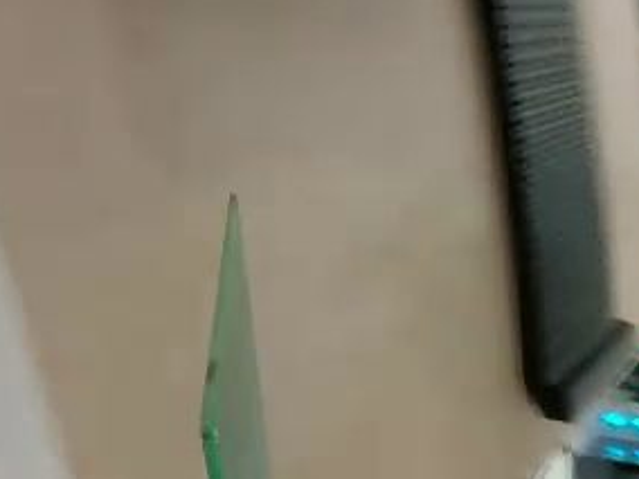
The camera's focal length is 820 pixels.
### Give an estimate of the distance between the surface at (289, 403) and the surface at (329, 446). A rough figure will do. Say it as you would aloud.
five centimetres

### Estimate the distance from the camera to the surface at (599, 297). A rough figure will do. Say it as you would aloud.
seventy-eight centimetres

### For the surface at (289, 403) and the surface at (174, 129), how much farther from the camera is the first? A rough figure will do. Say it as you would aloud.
seven centimetres

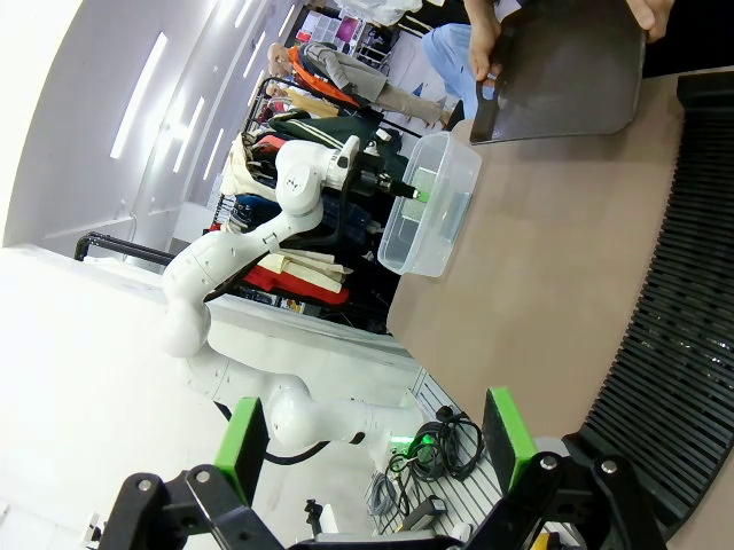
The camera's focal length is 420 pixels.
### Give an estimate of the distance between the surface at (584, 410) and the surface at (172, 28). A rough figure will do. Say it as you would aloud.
three hundred thirty-four centimetres

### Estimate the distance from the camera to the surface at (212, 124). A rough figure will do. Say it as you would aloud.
four hundred sixty centimetres

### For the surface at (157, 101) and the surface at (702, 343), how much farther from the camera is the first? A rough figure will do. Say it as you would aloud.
two hundred forty-five centimetres

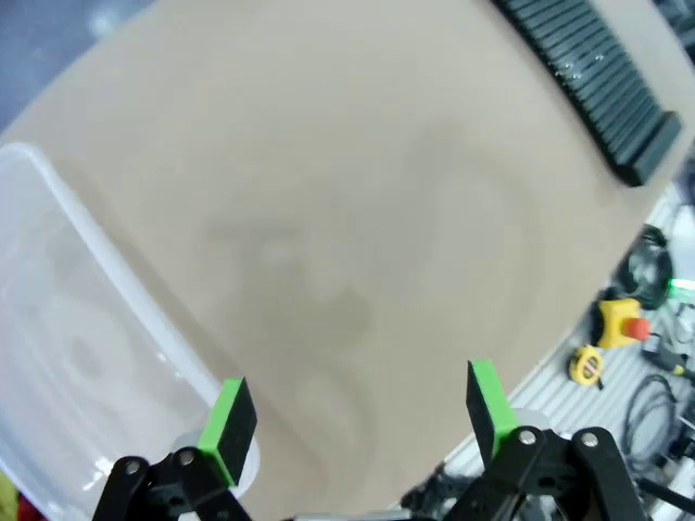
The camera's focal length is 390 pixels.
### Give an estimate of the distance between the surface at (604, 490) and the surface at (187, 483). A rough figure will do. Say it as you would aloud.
eleven centimetres

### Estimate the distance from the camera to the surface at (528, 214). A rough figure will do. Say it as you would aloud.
forty-one centimetres

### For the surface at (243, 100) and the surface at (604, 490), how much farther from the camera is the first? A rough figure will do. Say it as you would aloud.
twenty-eight centimetres

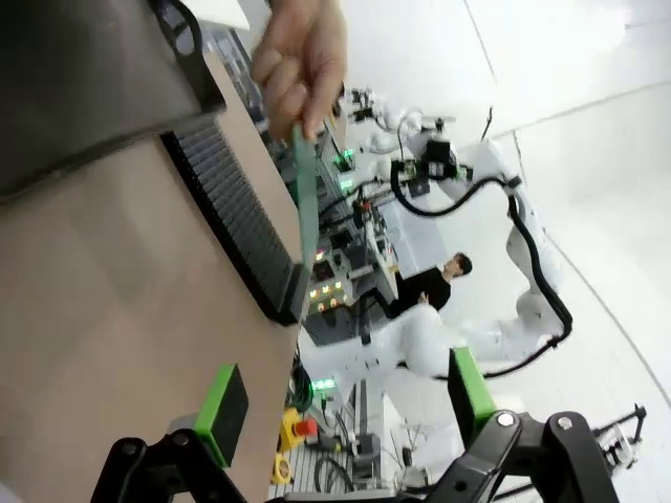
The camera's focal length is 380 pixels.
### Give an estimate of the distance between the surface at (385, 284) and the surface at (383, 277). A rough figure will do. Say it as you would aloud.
seven centimetres

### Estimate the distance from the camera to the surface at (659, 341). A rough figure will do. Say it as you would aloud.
two hundred thirty-nine centimetres

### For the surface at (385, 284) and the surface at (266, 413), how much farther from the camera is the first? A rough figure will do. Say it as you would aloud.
two hundred thirty-nine centimetres

